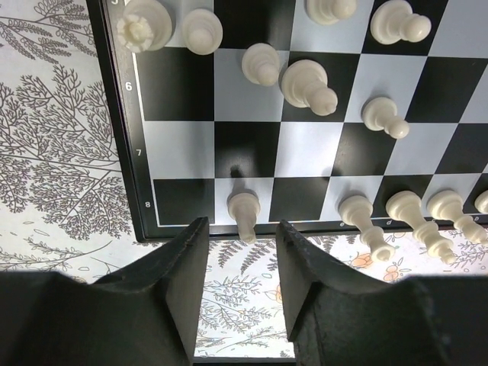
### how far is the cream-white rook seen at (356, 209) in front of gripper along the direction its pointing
1.8 cm

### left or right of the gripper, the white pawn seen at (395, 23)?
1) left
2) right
2

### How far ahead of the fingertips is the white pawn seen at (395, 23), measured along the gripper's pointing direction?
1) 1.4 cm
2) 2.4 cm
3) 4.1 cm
3

